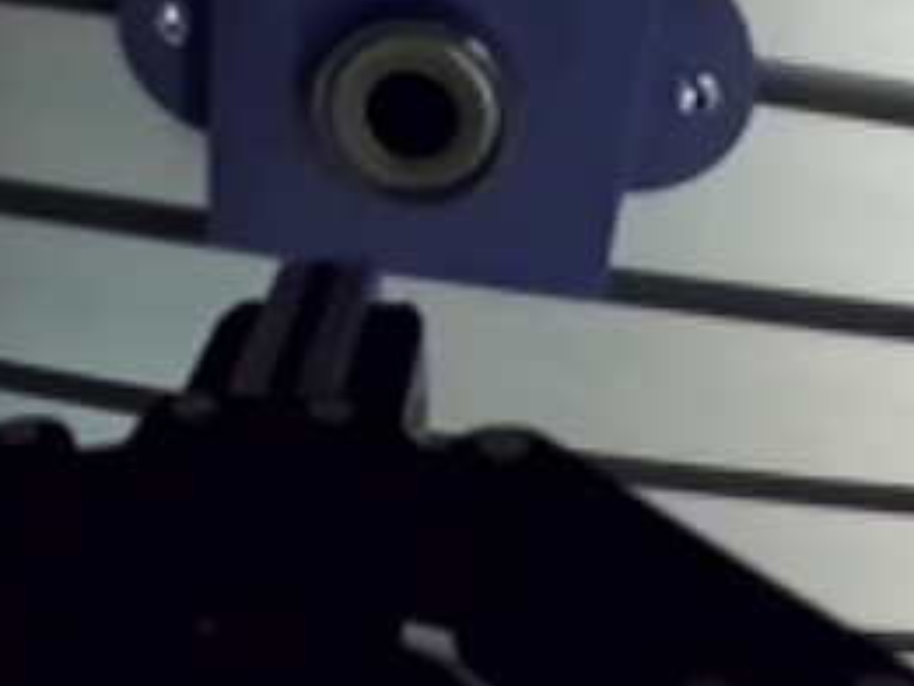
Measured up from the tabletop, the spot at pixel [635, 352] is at 0.0 cm.
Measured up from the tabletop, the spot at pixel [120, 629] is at 16.4 cm.
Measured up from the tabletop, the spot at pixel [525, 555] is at 14.7 cm.
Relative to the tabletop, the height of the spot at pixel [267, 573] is 15.6 cm.
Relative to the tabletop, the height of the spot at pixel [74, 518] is 15.1 cm.
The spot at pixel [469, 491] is 13.8 cm above the tabletop.
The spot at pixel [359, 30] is 3.1 cm above the tabletop.
